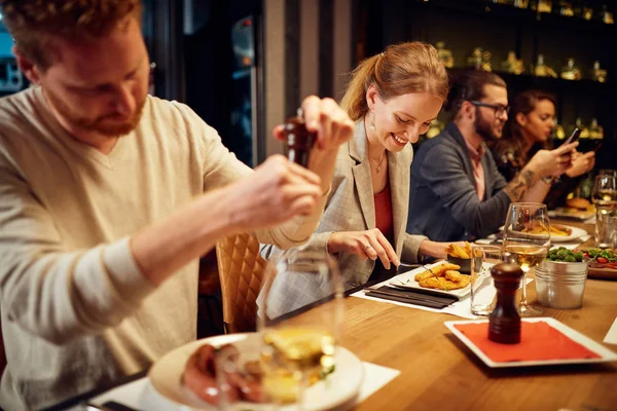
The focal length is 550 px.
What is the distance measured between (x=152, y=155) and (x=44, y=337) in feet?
1.67

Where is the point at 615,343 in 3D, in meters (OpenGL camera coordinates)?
(0.65, -0.29, -1.17)

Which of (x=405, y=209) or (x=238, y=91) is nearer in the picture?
(x=405, y=209)

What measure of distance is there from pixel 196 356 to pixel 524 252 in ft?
3.02

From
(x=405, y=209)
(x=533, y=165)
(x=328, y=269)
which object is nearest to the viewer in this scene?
(x=328, y=269)

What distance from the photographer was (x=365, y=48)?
442cm

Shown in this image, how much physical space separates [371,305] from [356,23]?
11.1 feet

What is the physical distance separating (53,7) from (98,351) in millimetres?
678

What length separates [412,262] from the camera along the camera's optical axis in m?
2.19

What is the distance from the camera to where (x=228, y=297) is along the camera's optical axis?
1.79 metres

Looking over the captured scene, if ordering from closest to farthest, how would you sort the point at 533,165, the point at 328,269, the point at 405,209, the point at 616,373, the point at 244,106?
the point at 328,269
the point at 616,373
the point at 405,209
the point at 533,165
the point at 244,106

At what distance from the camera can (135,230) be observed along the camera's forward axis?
1218mm

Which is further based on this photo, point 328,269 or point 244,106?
point 244,106

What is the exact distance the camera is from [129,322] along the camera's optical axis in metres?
1.20

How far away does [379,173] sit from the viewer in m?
2.13

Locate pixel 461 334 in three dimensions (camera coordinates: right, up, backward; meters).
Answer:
(0.31, -0.27, -1.14)

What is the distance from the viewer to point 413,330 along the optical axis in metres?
1.23

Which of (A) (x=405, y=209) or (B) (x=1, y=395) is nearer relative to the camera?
(B) (x=1, y=395)

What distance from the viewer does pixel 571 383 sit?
0.96m

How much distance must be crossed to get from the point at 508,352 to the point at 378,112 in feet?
3.73

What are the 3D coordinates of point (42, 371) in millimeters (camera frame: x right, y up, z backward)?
(-544, -340, -1135)

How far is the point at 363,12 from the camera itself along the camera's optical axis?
4.34m

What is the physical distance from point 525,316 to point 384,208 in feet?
2.84
